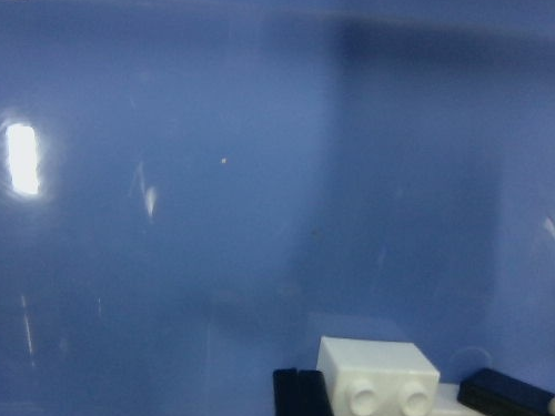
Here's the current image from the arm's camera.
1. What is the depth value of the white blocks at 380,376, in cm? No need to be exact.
It's roughly 15 centimeters from the lens.
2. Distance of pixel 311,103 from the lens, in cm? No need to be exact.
Around 15 centimeters.
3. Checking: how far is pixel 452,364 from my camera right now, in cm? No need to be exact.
About 18 centimeters.
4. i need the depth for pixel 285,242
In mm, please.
157 millimeters.
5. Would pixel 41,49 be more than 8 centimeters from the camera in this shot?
Yes.
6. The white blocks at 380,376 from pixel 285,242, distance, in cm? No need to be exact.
5 centimeters or so.
